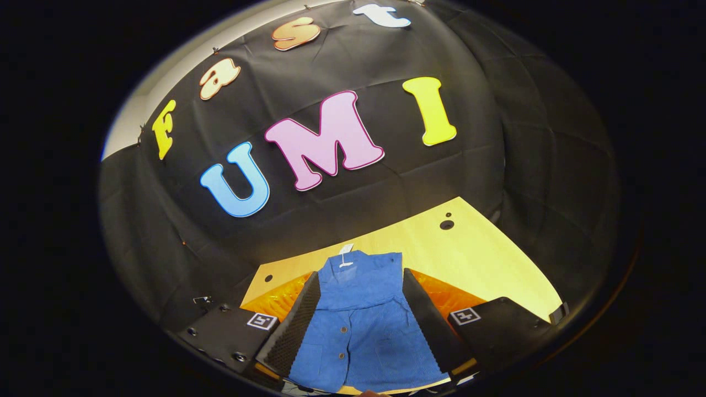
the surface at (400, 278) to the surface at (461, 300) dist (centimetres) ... 42.1
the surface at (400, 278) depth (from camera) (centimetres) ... 45.7
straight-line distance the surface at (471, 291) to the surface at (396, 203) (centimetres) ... 49.1
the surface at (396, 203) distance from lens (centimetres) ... 72.2
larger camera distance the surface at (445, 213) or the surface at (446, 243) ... surface at (445, 213)
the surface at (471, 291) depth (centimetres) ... 31.2
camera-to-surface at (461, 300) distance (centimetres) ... 8.0
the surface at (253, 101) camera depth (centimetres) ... 47.9
